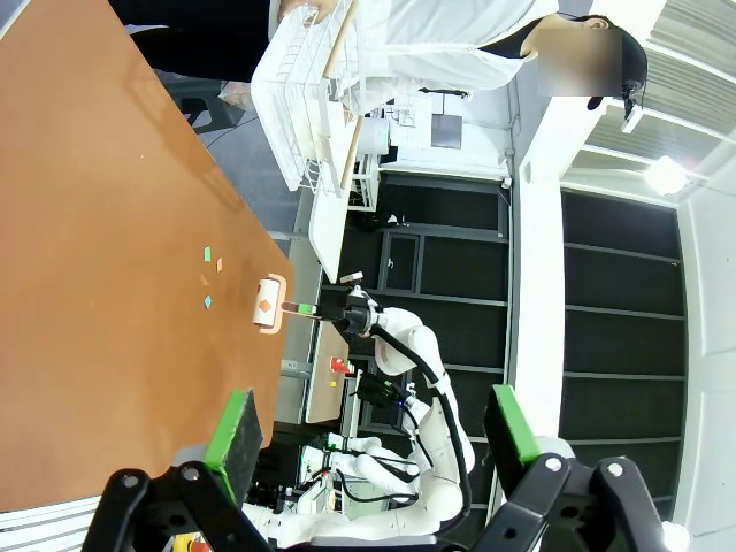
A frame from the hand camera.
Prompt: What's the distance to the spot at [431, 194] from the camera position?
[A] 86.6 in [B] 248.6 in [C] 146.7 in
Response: C

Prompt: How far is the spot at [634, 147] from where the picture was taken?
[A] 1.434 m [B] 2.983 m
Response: B

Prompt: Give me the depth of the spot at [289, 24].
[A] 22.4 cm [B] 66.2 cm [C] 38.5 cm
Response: B

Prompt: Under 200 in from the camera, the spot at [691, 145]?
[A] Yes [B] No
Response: A

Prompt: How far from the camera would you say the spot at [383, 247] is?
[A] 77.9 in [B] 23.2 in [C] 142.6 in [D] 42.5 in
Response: C

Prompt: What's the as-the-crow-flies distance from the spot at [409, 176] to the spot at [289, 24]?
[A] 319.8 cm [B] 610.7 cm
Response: A

